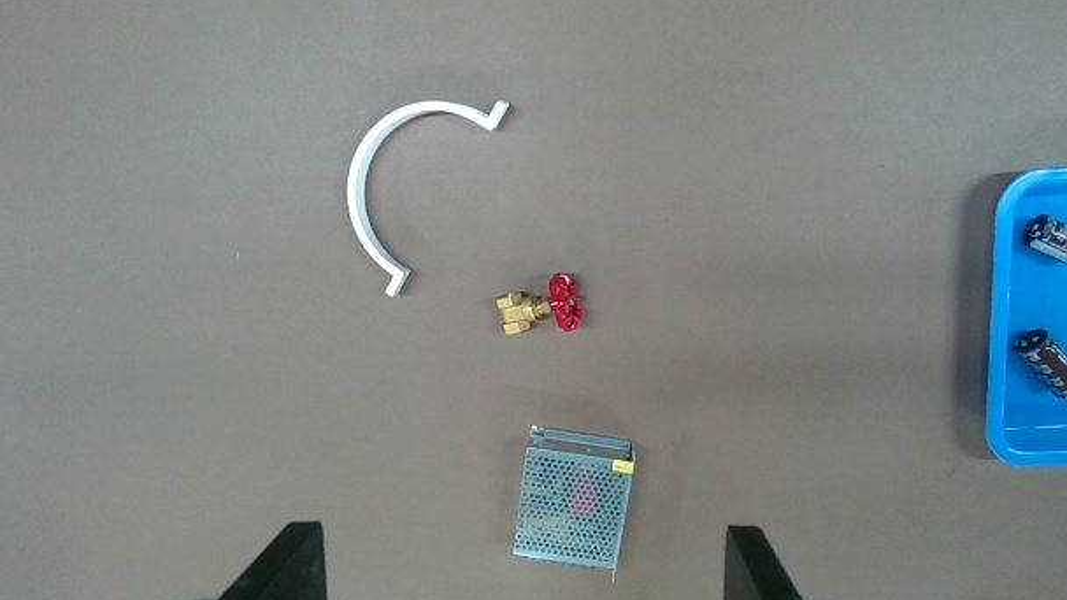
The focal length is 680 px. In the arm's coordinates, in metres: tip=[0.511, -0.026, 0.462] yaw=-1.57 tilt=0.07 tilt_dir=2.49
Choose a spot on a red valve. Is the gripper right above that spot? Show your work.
Red valve: pixel (567, 299)
Where the gripper would land: (578, 301)
Gap right in the picture ~ -0.008 m
Gap up in the picture ~ 0.004 m
Picture right, in the arm's axes = (cos(yaw), sin(yaw)) = (cos(-1.57), sin(-1.57)) = (0.001, -1.000)
Picture up, in the arm's axes = (-sin(yaw), cos(yaw)) = (1.000, 0.001)
Move = gap right * picture right + gap up * picture up = -0.008 * (0.001, -1.000) + 0.004 * (1.000, 0.001) = (0.004, 0.008) m
Goal = tip + move = (0.511, -0.026) + (0.004, 0.008) = (0.515, -0.018) m
Length of the move = sqrt(0.004**2 + 0.008**2) = 0.009 m
Lined up (within 0.02 m)? 0.009 < 0.02, so yes
